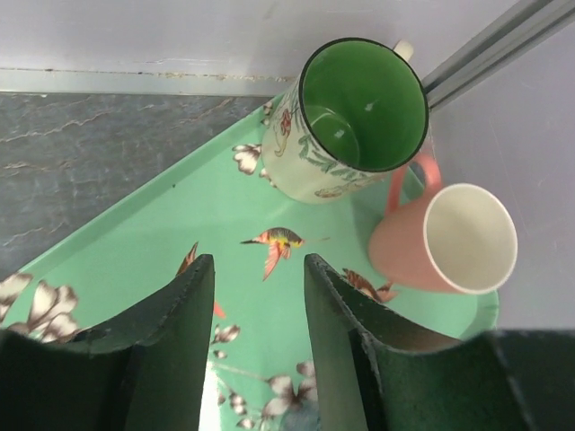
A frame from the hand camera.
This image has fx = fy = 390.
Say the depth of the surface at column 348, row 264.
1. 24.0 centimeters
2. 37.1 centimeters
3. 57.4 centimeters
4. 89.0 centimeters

2

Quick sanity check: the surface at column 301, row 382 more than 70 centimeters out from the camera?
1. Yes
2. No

2

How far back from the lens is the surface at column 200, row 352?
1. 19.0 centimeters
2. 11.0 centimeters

2

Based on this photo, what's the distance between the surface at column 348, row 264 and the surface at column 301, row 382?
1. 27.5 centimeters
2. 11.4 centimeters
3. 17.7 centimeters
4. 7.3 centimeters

2

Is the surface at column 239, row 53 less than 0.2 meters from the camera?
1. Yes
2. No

2

